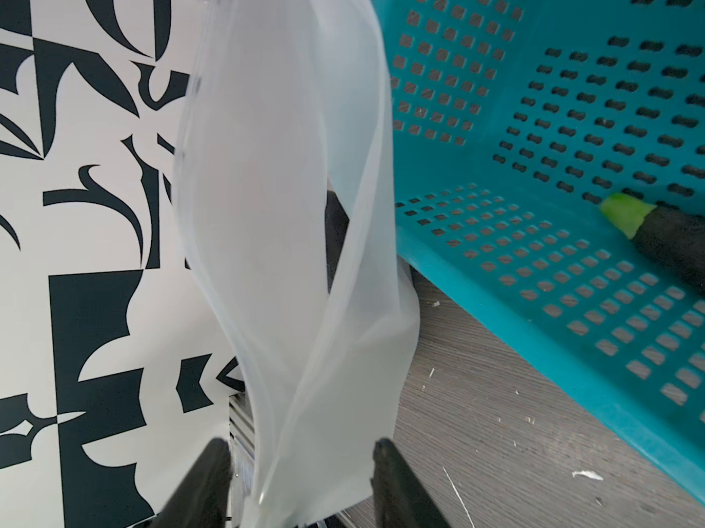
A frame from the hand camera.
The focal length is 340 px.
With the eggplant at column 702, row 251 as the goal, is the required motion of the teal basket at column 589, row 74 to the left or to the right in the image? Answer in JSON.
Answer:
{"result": "right"}
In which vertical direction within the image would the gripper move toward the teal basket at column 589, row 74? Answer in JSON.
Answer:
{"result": "up"}
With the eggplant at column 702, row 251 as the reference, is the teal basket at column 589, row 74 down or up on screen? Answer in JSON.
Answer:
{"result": "up"}
